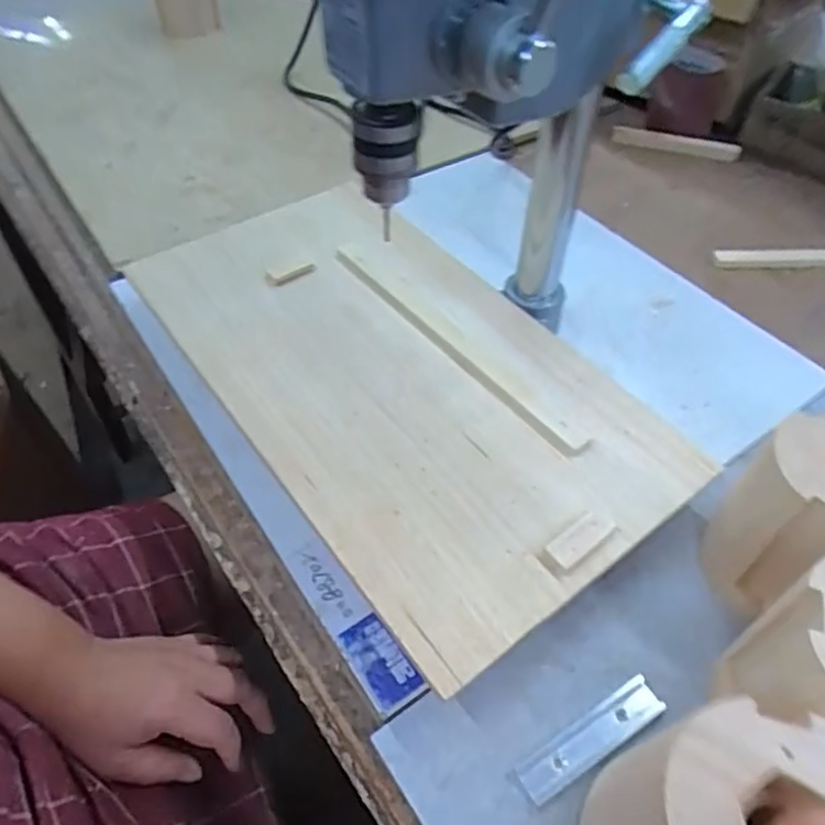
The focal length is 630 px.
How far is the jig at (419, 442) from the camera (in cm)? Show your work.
Endpoints: (248, 218), (564, 606)
Actual size ≈ 33.3 cm
Apparent size = √((564 − 248)² + (606 − 218)²) = 500 px
Depth = focal length × actual size ÷ apparent size = 630 × 33.3 ÷ 500 = 42.0 cm
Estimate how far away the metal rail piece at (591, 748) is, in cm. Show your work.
Endpoints: (524, 793), (654, 692)
Actual size ≈ 7.8 cm
Apparent size = √((654 − 524)² + (793 − 692)²) = 165 px
Depth = focal length × actual size ÷ apparent size = 630 × 7.8 ÷ 165 = 29.8 cm
